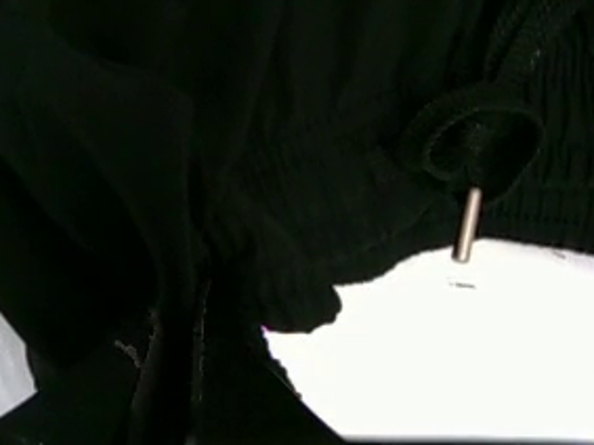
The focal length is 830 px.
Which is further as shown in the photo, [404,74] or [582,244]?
[582,244]

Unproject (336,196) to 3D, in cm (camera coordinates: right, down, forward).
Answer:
(1.0, -0.7, 22.4)

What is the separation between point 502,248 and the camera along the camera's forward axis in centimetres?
27.8

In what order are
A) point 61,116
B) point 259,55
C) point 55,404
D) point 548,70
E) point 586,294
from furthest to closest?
1. point 586,294
2. point 548,70
3. point 259,55
4. point 61,116
5. point 55,404

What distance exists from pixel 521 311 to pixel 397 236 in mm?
76

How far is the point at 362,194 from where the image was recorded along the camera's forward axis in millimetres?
228

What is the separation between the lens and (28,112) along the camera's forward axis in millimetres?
162

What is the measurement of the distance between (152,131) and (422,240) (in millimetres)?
116

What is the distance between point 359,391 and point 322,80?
0.114 m

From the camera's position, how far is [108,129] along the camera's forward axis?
15.6 cm

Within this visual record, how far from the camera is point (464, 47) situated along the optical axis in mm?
232

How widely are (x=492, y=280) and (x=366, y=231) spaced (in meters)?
0.073

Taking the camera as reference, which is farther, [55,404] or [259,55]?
[259,55]

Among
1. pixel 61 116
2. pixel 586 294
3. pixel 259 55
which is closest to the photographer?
pixel 61 116

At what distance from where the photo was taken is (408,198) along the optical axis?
0.234 meters

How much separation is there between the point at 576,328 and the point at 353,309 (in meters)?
0.092

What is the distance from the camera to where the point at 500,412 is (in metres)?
0.309

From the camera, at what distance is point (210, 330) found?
4.46 inches

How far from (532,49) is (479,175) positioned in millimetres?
38

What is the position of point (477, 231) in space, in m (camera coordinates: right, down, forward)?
(0.055, 0.003, 0.261)

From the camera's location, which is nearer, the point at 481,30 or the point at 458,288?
the point at 481,30

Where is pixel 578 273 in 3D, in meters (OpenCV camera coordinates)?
(0.097, 0.017, 0.296)

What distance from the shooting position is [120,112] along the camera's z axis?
156mm
